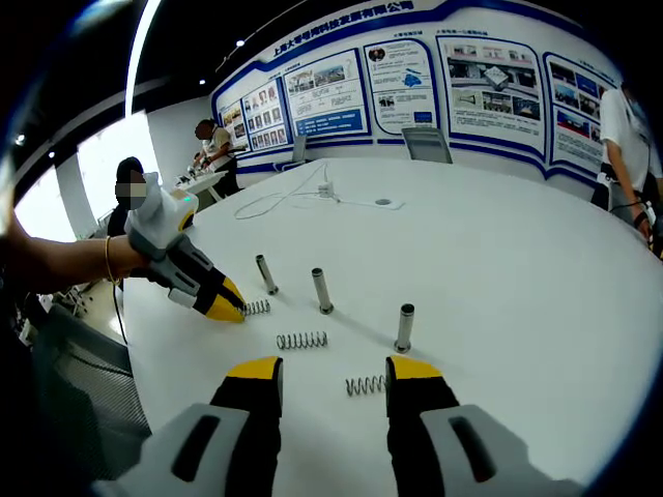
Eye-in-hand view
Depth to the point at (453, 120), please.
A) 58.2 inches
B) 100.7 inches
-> A
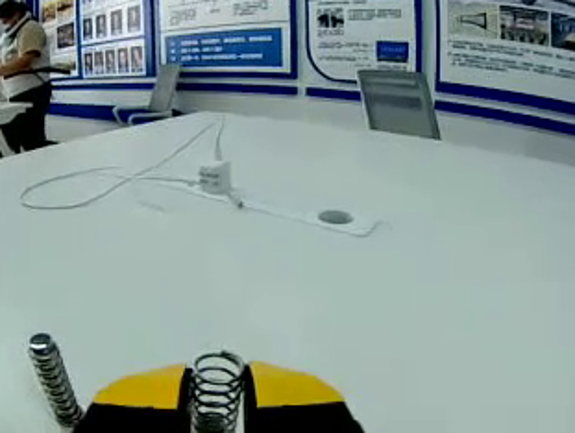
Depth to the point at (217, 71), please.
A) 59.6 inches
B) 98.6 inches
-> B
